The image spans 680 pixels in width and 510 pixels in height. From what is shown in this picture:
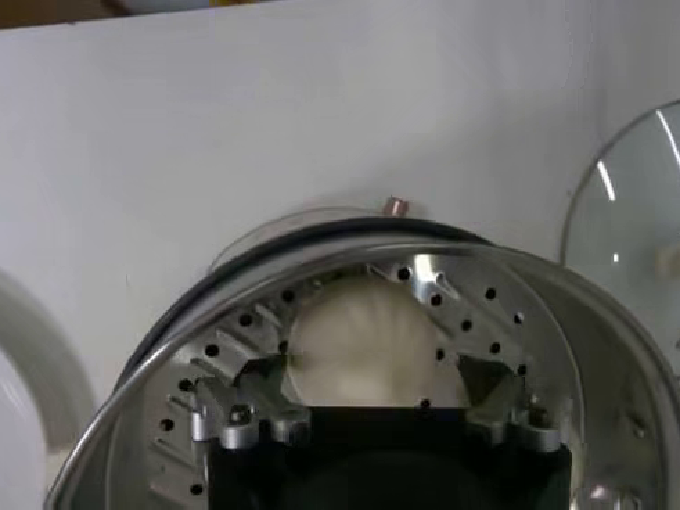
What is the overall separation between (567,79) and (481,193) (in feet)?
0.419

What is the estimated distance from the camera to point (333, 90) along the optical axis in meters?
0.364

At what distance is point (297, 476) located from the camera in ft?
0.429

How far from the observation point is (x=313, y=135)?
36.7 centimetres

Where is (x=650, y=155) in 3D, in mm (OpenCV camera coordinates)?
(296, -94, 421)

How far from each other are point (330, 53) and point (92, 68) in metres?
0.175

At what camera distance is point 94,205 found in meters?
0.346

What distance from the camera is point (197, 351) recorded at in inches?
9.33

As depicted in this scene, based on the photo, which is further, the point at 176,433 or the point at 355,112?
the point at 355,112

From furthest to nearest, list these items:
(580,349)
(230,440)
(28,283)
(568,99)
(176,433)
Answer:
(568,99), (28,283), (580,349), (176,433), (230,440)

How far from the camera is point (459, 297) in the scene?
0.256 m

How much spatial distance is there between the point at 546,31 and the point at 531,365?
29.3 cm

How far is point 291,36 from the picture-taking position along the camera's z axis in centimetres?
35.2

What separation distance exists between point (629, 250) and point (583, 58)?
0.186 meters

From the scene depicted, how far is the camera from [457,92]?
38.3 cm

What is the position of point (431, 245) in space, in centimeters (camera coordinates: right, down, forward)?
(4.0, -0.4, 19.5)

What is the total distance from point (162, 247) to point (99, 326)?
0.264ft

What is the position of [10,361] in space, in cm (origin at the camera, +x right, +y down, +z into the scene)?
(-23.6, 7.6, 32.8)

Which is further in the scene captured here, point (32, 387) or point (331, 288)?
point (32, 387)

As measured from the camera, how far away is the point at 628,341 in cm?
19.5

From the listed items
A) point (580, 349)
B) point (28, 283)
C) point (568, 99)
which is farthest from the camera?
point (568, 99)

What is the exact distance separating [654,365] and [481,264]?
0.092m

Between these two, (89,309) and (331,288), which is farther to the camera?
(89,309)
